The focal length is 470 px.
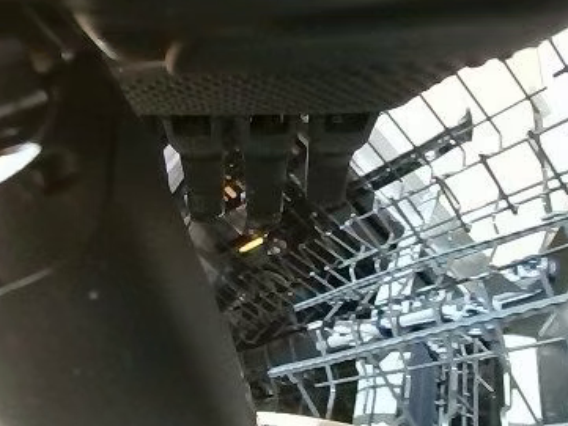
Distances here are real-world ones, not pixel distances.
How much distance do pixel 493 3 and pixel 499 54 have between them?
0.44 inches

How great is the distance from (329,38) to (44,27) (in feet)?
0.103

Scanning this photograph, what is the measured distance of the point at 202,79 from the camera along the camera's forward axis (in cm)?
6.9

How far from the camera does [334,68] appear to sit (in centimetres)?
6.7

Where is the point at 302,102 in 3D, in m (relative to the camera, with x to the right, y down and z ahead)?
(0.002, -0.017, 0.079)

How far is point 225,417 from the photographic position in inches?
2.79

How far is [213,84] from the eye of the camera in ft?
0.234

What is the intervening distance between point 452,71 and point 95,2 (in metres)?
0.048

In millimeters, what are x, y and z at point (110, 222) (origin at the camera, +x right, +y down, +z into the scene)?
(-20, 1, 53)

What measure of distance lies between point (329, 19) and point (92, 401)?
2.13 inches

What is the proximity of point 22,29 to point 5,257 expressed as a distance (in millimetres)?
23

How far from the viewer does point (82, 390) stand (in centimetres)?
5.6

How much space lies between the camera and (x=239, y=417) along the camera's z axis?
0.075 m

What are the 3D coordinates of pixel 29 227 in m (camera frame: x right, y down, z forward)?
(-0.027, 0.001, 0.048)

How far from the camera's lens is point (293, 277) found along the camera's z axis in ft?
1.585

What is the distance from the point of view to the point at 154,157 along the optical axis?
61 millimetres

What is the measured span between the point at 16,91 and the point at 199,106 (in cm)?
3.4

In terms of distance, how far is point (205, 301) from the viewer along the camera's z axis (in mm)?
69
